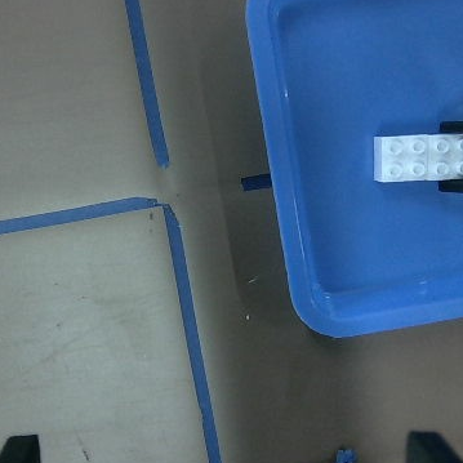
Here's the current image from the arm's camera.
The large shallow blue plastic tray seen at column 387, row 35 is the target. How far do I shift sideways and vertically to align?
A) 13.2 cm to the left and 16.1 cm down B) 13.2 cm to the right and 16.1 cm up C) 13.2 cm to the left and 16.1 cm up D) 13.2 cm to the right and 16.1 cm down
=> B)
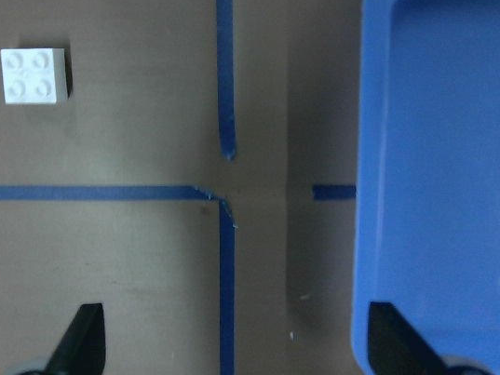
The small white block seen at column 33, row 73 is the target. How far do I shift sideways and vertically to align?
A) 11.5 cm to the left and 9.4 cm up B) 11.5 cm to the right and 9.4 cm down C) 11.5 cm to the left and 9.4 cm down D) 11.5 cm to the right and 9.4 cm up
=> A)
